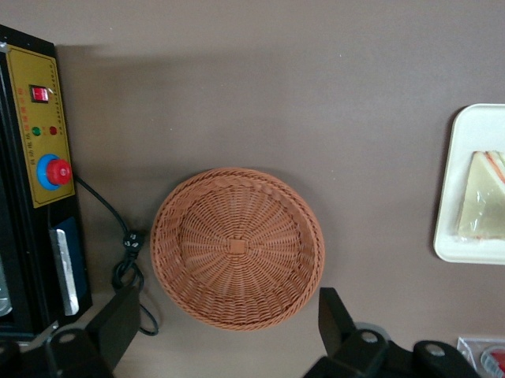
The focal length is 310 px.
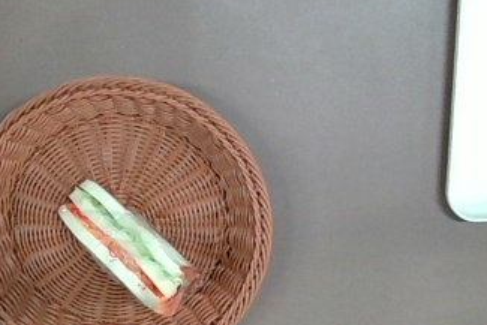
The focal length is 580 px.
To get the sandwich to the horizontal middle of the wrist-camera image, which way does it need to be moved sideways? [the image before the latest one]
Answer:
left
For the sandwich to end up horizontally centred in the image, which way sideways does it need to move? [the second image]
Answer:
right
